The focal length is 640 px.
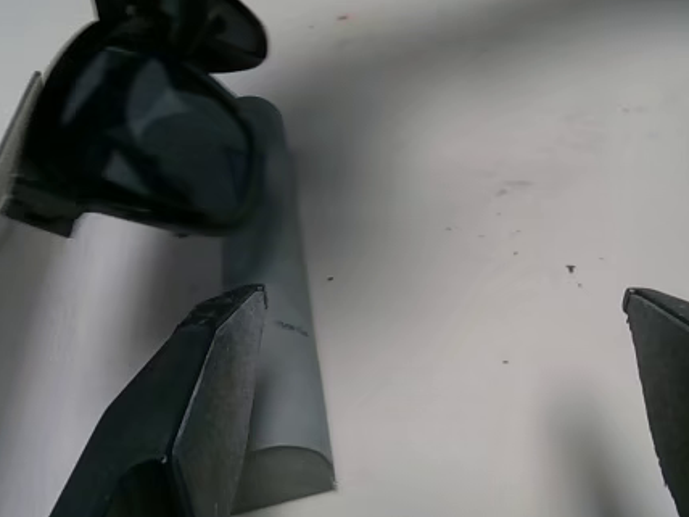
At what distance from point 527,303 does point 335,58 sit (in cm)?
17.6

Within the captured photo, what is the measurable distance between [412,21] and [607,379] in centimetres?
22.2

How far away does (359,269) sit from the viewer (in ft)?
0.660

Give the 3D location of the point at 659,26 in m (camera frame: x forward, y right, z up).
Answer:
(0.268, 0.140, 0.103)

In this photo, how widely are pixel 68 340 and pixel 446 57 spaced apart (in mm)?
196

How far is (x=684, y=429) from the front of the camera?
0.303 feet

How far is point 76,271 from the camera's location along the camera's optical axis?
229mm

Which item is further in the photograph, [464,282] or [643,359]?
[464,282]

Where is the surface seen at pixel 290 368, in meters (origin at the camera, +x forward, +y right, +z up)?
(0.156, -0.013, -0.026)

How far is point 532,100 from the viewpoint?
0.247 m

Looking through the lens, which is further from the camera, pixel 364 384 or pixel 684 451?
pixel 364 384

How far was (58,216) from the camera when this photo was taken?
150mm

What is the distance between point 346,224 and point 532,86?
0.340 ft

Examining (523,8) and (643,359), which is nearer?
(643,359)

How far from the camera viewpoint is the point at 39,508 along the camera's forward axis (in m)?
0.161

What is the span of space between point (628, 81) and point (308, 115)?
0.436 ft

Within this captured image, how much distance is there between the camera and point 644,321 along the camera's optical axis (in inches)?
4.24

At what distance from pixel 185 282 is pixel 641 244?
14.5 centimetres

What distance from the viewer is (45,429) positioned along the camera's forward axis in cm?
17.8

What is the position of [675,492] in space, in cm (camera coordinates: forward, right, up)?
(9.4, 5.0, -3.6)

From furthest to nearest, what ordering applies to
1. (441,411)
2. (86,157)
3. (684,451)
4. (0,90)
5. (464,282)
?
(0,90), (464,282), (441,411), (86,157), (684,451)

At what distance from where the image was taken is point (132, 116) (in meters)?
0.143

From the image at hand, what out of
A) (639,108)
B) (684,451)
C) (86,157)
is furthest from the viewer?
(639,108)
